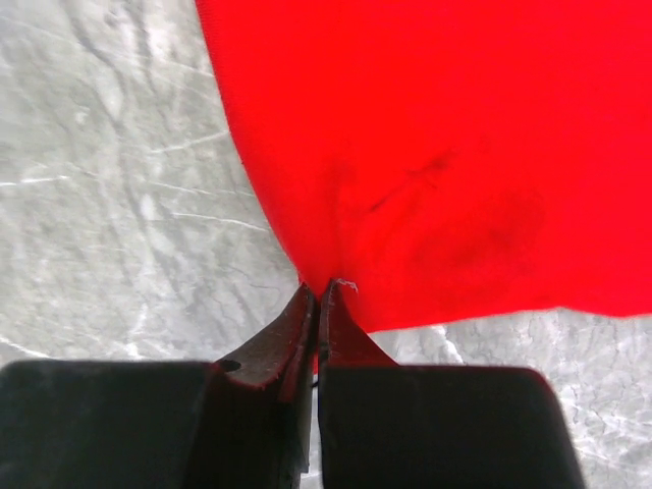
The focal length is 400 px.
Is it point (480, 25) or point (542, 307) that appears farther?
point (542, 307)

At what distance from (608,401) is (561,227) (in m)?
0.108

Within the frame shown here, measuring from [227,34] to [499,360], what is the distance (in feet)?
0.563

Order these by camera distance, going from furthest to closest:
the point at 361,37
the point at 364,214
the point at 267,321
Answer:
the point at 267,321 > the point at 364,214 > the point at 361,37

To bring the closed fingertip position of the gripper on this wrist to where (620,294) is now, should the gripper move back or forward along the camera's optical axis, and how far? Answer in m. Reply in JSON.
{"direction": "forward", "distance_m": 0.020}

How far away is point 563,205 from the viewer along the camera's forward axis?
150 millimetres

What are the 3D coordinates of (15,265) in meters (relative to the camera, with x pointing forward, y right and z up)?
(0.152, -0.122, -0.009)

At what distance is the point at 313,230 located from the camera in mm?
146

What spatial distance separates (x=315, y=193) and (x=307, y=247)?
2.0 cm

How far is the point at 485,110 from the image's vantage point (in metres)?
0.136

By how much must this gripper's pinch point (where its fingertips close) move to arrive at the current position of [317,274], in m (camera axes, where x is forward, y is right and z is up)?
(0.001, -0.001, 0.006)

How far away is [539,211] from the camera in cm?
15.0

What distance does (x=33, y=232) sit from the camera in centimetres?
14.8

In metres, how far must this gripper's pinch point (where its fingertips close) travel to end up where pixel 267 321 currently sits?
0.033

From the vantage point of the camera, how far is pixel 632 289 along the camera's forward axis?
168mm

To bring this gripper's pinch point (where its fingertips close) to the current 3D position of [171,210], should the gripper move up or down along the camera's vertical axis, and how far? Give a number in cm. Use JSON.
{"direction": "up", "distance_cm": 3.0}

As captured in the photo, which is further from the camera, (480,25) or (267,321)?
(267,321)

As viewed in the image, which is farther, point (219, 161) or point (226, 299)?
point (226, 299)

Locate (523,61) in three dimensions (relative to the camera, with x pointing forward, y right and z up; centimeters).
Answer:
(13.0, 6.2, 5.9)

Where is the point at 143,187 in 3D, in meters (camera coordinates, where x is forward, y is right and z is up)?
(0.143, -0.069, 0.020)

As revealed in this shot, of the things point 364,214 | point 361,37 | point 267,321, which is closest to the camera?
point 361,37

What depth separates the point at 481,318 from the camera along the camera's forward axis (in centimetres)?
17.3

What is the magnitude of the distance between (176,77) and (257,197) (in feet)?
0.154

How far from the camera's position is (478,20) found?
0.124m

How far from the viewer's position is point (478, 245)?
15.5 centimetres

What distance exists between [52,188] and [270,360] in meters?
0.117

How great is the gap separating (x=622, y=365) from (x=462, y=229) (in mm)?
114
